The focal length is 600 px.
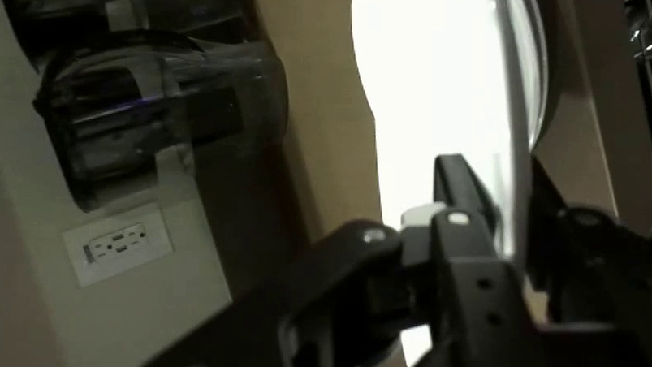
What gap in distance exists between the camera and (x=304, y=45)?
625mm

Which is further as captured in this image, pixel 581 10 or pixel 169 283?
pixel 169 283

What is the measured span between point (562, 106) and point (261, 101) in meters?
0.438

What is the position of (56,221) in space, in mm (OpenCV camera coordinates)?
(-337, 46, 795)

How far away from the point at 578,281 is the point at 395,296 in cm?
3.7

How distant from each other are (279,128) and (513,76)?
0.616 metres

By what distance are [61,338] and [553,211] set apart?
800 mm

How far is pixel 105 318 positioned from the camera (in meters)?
0.826

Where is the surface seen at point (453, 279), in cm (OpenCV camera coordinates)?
(2.1, 1.6, 9.9)

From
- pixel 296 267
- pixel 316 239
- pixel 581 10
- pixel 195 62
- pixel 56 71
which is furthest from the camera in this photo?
pixel 316 239

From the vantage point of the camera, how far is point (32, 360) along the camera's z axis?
31.50 inches

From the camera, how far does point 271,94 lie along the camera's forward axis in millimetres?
708

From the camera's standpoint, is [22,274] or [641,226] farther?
[22,274]

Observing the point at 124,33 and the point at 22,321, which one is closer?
the point at 124,33

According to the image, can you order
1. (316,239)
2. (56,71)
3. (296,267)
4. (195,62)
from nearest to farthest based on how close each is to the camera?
(296,267)
(56,71)
(195,62)
(316,239)

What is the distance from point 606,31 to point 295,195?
1.776 ft

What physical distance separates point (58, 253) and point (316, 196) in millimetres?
339

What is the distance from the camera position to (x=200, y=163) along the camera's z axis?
753 mm

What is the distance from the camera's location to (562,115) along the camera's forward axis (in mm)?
328

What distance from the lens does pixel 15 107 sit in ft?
2.518

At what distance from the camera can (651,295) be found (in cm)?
9.2

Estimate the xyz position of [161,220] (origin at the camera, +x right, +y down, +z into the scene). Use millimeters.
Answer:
(-221, 49, 841)

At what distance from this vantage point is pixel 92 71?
0.617m
